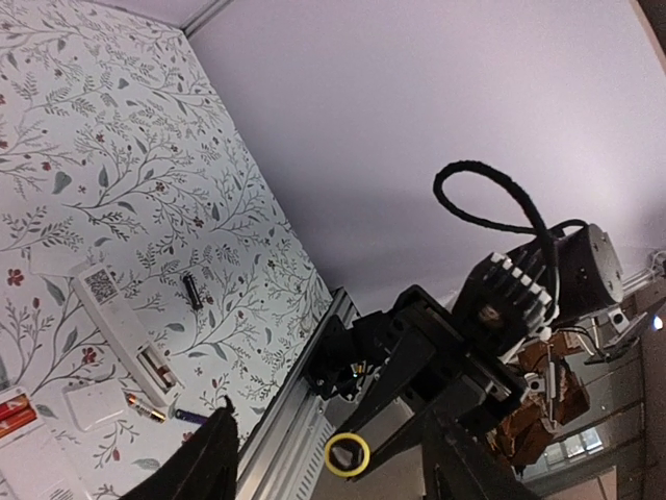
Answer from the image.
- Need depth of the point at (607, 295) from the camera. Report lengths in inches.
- 7.0 in
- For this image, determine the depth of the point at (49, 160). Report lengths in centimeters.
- 28.7 cm
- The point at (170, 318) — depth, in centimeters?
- 36.2 cm
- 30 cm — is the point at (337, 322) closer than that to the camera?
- no
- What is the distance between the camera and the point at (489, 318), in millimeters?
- 151 mm
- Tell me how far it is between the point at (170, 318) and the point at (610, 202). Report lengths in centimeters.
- 83.6 cm
